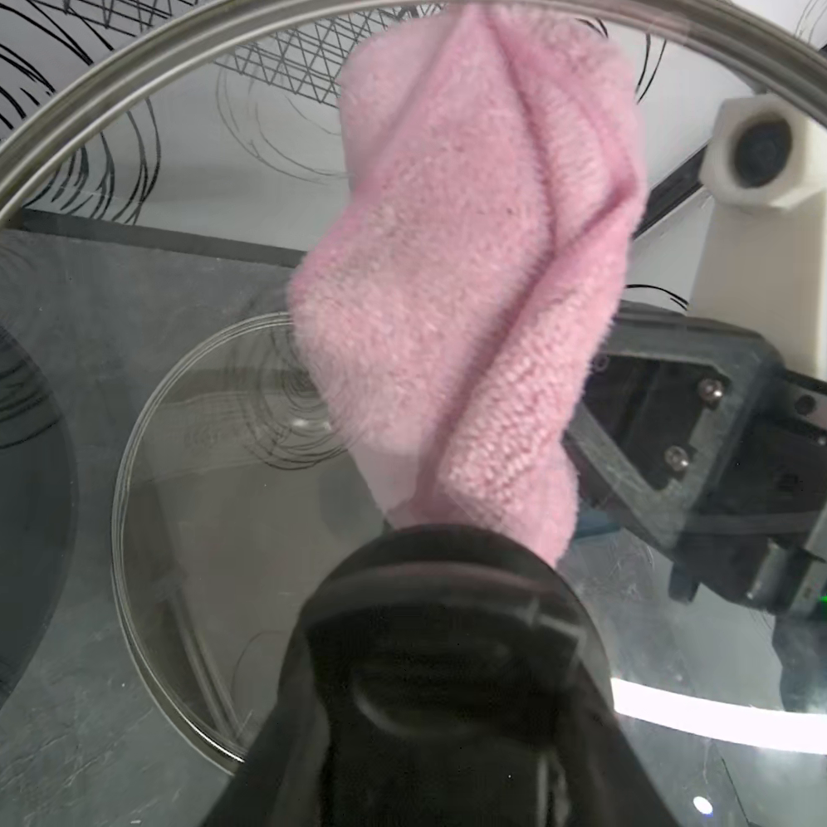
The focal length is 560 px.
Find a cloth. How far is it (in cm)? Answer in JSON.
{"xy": [456, 291], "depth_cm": 12.4}
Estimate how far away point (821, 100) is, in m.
0.13
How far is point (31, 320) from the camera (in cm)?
43.4
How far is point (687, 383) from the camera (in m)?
0.17
